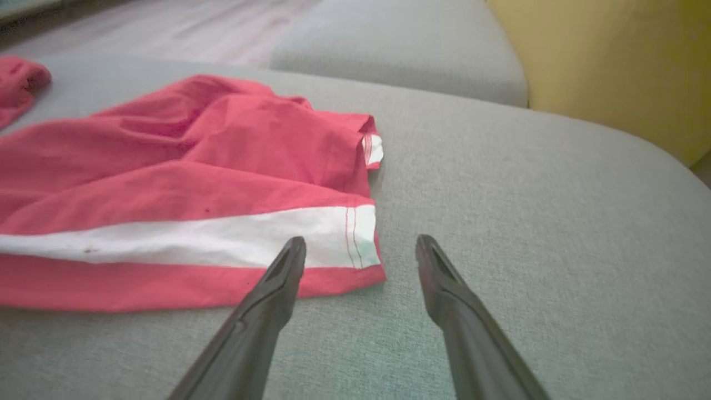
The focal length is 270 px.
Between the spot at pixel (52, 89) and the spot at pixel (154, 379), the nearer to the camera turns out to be the spot at pixel (154, 379).
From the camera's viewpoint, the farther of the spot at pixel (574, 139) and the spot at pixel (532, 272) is the spot at pixel (574, 139).
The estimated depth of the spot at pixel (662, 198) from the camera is 26.2 centimetres.
